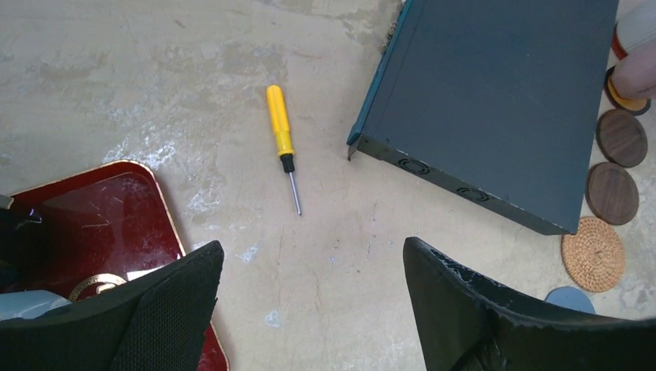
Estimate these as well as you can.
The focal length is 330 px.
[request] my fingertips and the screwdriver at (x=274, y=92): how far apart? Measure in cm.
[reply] 25.9
